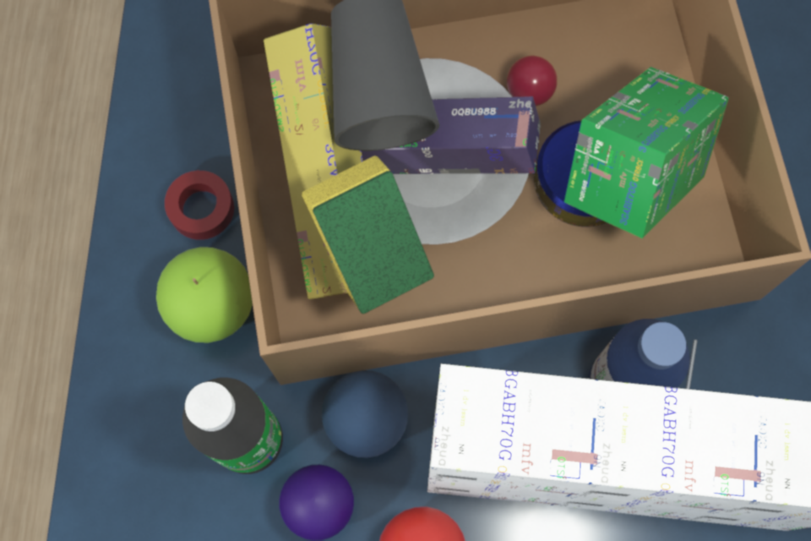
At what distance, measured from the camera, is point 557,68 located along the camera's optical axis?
94.8 centimetres

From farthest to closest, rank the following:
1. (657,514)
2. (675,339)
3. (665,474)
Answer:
(657,514), (675,339), (665,474)

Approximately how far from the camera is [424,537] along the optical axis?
78.3 cm

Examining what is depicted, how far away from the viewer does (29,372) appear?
63.98 inches

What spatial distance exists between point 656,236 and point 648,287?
140 mm

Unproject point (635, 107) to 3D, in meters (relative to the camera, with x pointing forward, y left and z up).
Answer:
(0.792, -0.168, 0.119)

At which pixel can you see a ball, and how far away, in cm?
(532, 79), 89.8 cm

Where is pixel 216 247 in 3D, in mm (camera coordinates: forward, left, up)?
(909, 159, 20)

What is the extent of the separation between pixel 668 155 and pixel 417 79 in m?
0.187

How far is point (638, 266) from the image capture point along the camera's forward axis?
89.8 cm

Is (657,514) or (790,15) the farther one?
(790,15)

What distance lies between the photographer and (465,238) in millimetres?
906

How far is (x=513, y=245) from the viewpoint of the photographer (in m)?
0.904

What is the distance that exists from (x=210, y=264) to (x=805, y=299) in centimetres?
48.4

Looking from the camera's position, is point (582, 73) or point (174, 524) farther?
point (582, 73)

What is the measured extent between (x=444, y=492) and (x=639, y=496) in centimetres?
18.2

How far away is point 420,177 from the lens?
3.008 ft

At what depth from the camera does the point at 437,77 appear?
0.933 meters
